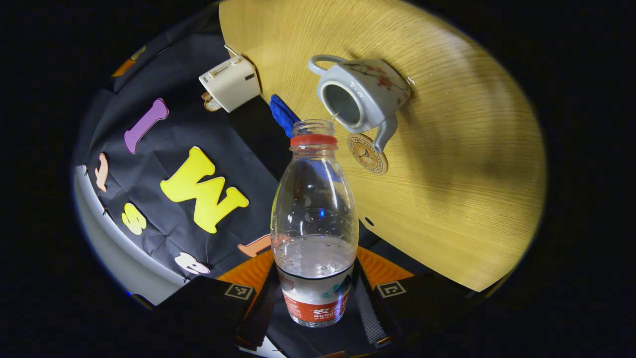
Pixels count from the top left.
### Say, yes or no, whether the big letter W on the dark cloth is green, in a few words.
No, it's yellow.

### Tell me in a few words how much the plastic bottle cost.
Can't tell from the photo.

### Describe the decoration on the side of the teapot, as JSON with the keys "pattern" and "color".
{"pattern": "floral branches", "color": "red"}

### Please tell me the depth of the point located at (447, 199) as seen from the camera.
Roughly 198 mm

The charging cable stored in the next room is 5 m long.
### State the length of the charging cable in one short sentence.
The charging cable is 5 m long.

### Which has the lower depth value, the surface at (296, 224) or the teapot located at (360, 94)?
The surface at (296, 224)

